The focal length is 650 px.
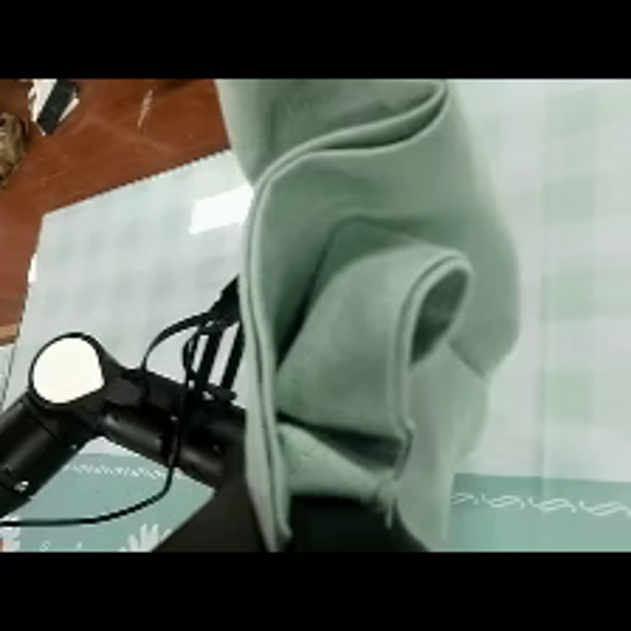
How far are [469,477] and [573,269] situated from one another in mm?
172

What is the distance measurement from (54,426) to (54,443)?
1.6 cm

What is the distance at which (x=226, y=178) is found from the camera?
752mm

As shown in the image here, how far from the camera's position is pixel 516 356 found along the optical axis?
486 millimetres

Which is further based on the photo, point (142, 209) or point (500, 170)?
point (142, 209)

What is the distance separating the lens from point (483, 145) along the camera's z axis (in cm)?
55.1

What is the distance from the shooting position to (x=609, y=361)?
1.458ft

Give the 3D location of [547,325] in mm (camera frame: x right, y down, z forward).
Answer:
(202, -19, 476)

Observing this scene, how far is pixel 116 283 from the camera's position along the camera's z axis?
32.78 inches

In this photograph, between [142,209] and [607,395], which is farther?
[142,209]

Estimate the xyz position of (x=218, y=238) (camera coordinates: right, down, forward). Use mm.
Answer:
(-63, -128, 733)

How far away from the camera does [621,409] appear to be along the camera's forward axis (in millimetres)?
433

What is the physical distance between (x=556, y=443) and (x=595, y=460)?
0.089ft

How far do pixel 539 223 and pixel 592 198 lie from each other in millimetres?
40

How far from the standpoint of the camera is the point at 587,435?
442 millimetres

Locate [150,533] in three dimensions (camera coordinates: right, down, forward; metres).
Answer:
(-0.130, 0.194, 0.683)

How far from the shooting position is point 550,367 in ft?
1.535

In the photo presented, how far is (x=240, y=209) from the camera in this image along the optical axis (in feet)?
2.369

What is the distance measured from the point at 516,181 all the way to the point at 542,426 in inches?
7.90

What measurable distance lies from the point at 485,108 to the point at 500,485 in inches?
12.63
